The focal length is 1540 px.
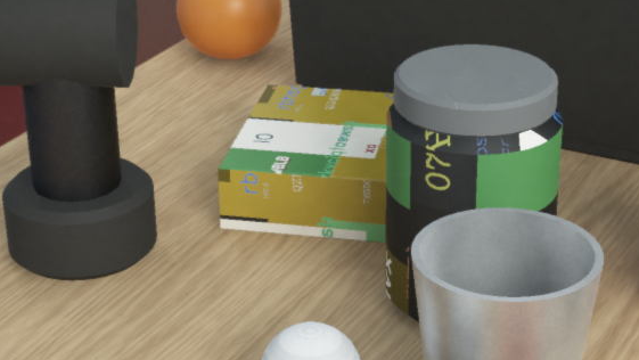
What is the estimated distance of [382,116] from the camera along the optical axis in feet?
2.567

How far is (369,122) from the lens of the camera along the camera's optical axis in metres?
0.776

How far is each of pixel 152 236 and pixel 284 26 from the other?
11.95 inches

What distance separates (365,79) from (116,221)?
21.6cm

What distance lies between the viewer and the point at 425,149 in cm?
62.2

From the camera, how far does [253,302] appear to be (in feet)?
2.251

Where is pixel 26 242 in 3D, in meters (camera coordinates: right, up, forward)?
(-0.132, -0.028, 0.700)

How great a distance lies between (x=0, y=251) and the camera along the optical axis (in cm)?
73.1

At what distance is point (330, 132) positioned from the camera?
766mm

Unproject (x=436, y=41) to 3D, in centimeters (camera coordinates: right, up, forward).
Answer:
(6.3, 7.4, 82.5)

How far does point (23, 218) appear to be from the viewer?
69.5 cm

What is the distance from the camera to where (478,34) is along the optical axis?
0.810 meters

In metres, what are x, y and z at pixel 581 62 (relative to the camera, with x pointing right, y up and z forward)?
(0.135, 0.061, 0.789)

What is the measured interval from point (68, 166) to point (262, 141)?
10.8 centimetres

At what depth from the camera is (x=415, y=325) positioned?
0.667 meters
